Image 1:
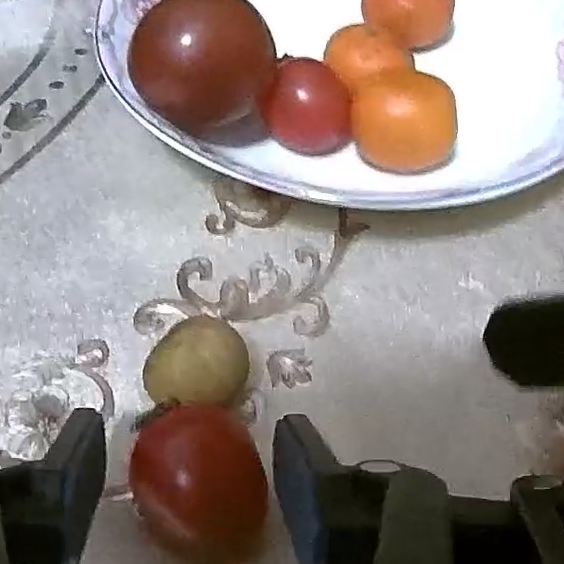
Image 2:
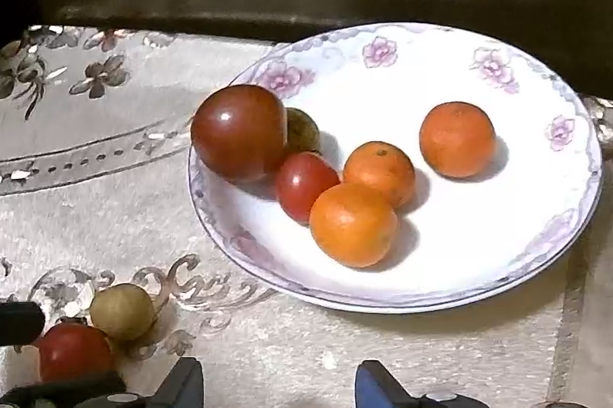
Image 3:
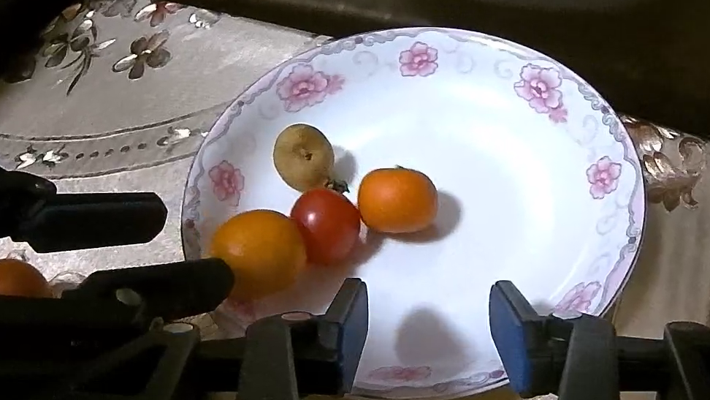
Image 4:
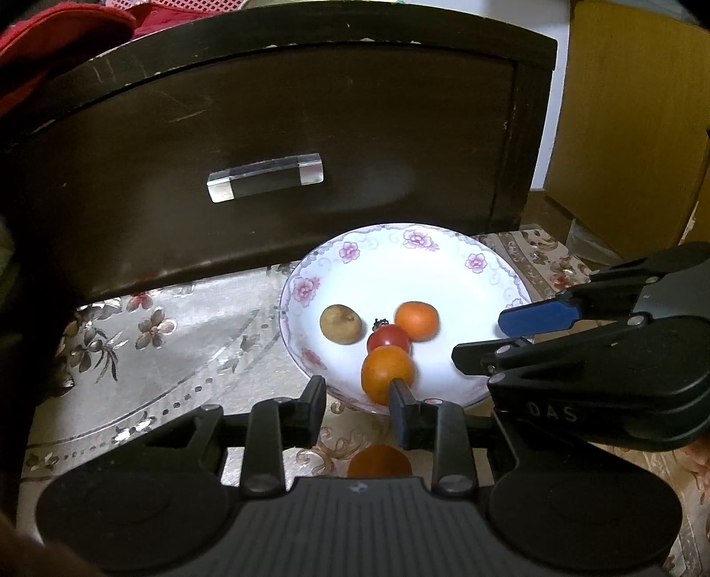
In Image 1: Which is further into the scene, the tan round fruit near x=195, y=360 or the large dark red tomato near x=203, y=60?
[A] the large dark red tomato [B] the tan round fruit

[A] the large dark red tomato

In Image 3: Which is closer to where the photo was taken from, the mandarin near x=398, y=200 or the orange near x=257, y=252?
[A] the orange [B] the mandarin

[A] the orange

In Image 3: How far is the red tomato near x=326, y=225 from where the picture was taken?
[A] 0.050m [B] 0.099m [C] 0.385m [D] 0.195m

[D] 0.195m

